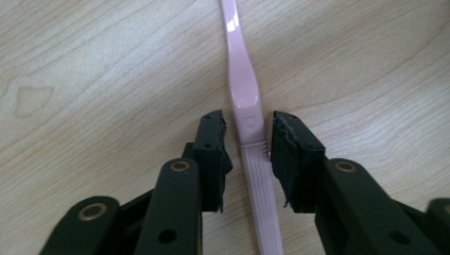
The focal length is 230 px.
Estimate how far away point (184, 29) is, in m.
0.094
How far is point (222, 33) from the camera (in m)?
0.095
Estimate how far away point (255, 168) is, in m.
0.108
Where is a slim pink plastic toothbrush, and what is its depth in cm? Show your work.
Pixel: (247, 107)
Edges: (238, 129), (263, 125)
Size in the image = √((263 − 238)² + (129 − 125)²) = 25 px
True size ≈ 1.1 cm
Depth = focal length × true size / size in the image = 230 × 1.1 / 25 = 10.1 cm
